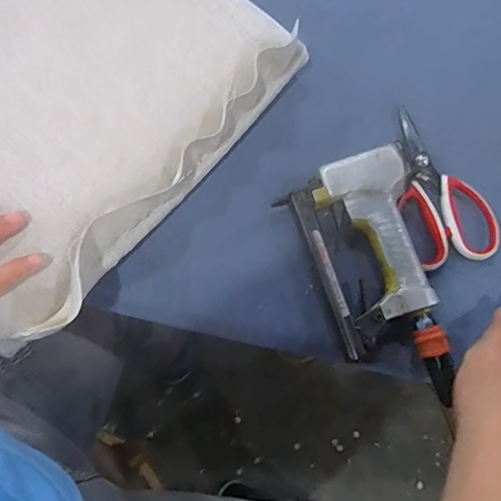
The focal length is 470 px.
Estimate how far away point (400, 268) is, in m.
0.44
